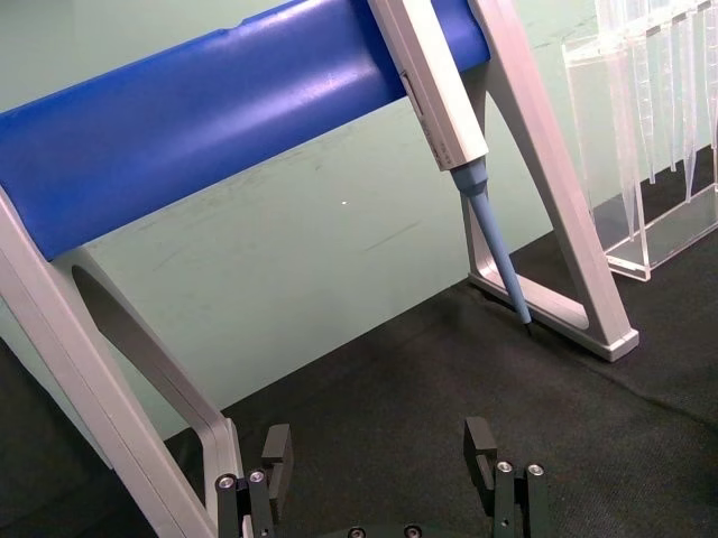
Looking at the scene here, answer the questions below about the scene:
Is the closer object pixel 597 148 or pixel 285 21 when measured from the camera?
pixel 285 21

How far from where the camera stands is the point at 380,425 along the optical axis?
31.1cm

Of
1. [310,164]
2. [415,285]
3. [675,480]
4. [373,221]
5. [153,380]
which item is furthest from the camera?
[415,285]

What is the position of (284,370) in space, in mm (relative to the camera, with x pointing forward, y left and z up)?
(750, 130, -184)

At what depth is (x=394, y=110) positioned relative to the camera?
2.259ft

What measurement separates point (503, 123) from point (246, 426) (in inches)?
24.50

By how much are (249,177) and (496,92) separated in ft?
1.482

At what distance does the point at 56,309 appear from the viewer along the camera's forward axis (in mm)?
200

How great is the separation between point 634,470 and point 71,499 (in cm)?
43.9

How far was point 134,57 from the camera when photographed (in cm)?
55.6

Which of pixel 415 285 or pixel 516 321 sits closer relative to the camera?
pixel 516 321

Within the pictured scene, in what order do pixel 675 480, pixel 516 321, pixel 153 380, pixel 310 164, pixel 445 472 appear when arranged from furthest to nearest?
pixel 310 164
pixel 516 321
pixel 153 380
pixel 445 472
pixel 675 480

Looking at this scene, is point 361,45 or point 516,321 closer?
point 361,45

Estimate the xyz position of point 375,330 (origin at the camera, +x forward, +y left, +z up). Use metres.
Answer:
(0.415, -0.014, -0.063)

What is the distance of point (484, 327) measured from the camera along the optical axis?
0.356m

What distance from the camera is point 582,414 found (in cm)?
26.0

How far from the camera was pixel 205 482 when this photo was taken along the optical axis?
31.9 centimetres

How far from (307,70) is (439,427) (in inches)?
9.09

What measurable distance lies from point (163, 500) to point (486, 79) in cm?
28.7

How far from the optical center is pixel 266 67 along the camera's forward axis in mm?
227

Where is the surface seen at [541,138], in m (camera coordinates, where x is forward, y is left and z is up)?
(0.259, -0.106, 0.073)

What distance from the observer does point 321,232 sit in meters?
0.704

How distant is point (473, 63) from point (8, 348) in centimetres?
66.0
